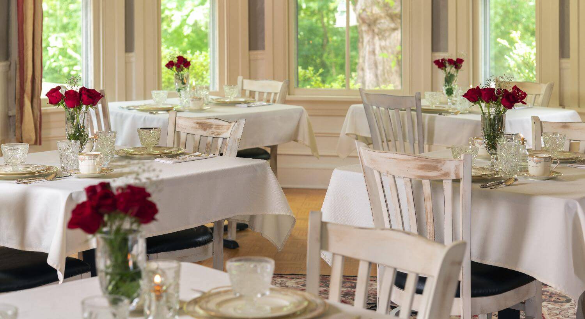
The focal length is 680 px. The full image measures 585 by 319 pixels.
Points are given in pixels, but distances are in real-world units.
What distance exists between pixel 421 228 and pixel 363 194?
28cm

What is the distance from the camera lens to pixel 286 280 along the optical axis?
11.1ft

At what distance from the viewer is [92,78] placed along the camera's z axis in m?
5.30

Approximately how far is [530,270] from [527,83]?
2.91m

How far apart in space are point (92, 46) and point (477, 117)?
9.85 ft

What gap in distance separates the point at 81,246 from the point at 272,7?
159 inches

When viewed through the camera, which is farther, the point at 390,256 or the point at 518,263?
the point at 518,263

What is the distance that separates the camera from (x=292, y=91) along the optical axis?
19.6 ft

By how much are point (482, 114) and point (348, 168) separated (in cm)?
58

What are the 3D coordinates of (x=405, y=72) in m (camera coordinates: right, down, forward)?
(0.95, -0.73, 5.74)

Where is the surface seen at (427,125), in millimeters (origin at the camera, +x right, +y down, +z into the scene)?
(782, -198, 3977)

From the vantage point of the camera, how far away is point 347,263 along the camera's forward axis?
376cm

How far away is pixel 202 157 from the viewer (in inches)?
107

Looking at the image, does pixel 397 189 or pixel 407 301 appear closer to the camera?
pixel 407 301

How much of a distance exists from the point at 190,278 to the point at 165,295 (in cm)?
33

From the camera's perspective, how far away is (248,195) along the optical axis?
2611mm

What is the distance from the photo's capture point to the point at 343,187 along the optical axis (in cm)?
246

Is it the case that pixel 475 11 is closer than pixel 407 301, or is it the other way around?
pixel 407 301

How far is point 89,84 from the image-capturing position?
532cm

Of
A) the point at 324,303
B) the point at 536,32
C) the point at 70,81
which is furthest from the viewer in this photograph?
the point at 536,32

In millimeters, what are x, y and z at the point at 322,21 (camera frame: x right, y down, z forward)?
(260, -1186, 5895)

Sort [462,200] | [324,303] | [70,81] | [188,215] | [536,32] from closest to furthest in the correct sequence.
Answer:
[324,303], [462,200], [188,215], [70,81], [536,32]

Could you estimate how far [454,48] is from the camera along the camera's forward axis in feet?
18.0
